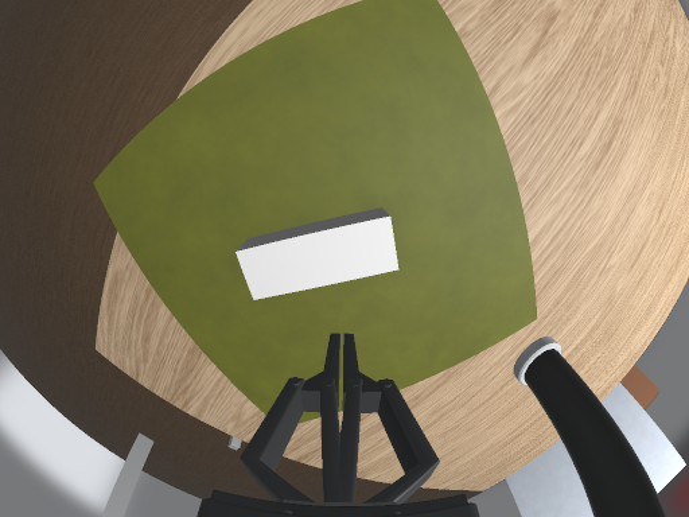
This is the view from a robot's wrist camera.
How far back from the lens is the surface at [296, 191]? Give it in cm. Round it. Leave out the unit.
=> 24
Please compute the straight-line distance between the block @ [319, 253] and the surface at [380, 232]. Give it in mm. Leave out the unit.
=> 54
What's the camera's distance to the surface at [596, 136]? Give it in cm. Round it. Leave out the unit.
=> 23
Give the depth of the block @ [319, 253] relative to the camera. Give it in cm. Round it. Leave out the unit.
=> 23
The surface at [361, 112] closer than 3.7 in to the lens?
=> Nope
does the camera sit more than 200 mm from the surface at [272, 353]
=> Yep
